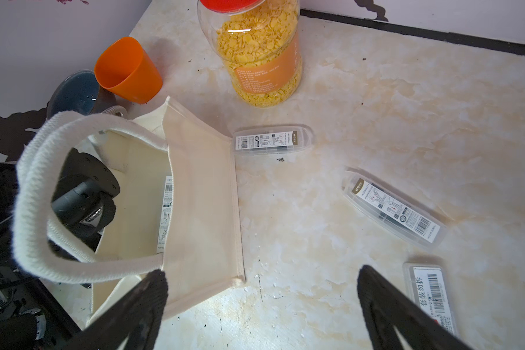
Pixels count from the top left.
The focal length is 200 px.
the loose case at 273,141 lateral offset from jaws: Right by 16 millimeters.
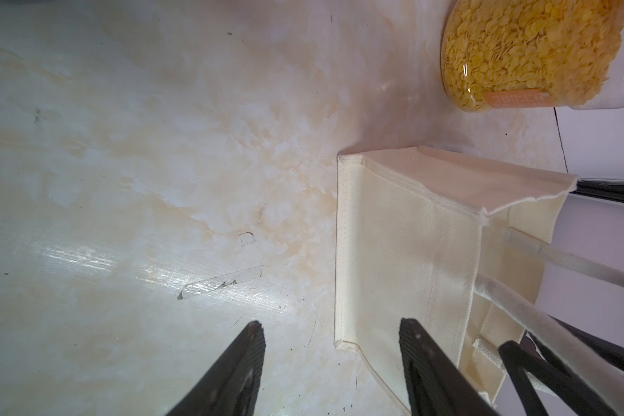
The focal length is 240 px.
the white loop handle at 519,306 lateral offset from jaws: Right by 95 millimeters.
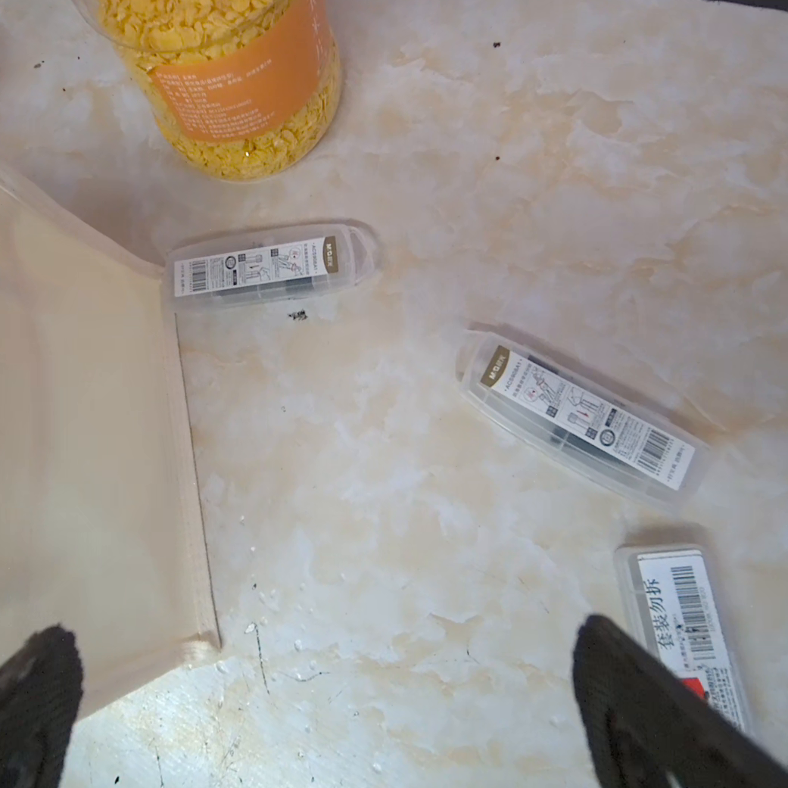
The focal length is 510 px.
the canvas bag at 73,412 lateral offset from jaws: Left by 123 millimeters.
